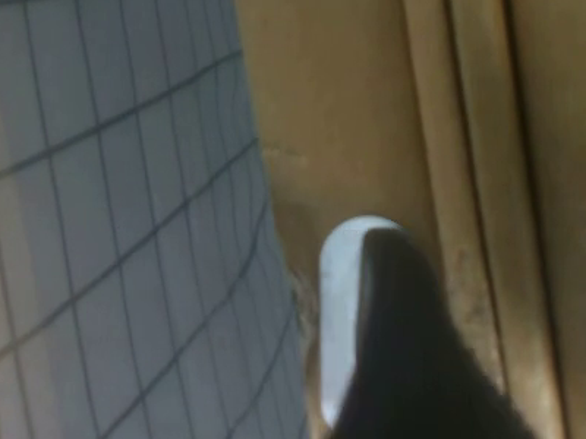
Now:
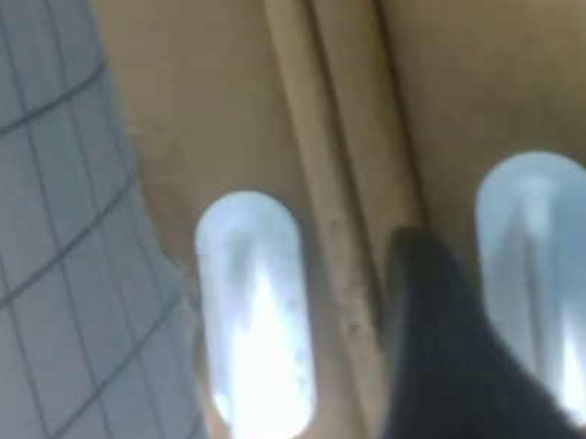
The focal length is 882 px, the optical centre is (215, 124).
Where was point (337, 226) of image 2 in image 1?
[463, 256]
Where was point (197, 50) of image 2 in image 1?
[338, 82]
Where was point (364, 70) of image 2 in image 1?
[501, 113]
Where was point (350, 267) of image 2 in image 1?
[473, 295]
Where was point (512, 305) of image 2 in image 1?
out of view
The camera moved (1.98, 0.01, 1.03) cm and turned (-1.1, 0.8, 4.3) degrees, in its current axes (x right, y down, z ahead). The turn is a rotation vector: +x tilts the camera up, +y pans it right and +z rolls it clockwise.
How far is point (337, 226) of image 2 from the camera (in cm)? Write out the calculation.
Same point in image 1: (463, 256)
Lens distortion: small
Corrected for the turn = (463, 256) rotated by (1.1, -0.8, -4.3) degrees = (458, 220)
Parallax in x = 458 - 337 = 121 px
Pixels from centre = 458 - 215 = 243 px
Depth = (focal length · move right - pixels from centre · move ahead) / parallax = (882 · 1.98 - 243 · 1.03) / 121 = (1746.36 - 250.29) / 121 = 1496.07 / 121 = 12.4 cm
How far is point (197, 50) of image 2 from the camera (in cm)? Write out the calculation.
Same point in image 1: (338, 82)
Lens distortion: small
Corrected for the turn = (338, 82) rotated by (1.1, -0.8, -4.3) degrees = (321, 56)
Parallax in x = 321 - 197 = 124 px
Pixels from centre = 321 - 215 = 106 px
Depth = (focal length · move right - pixels from centre · move ahead) / parallax = (882 · 1.98 - 106 · 1.03) / 124 = (1746.36 - 109.18) / 124 = 1637.18 / 124 = 13.2 cm
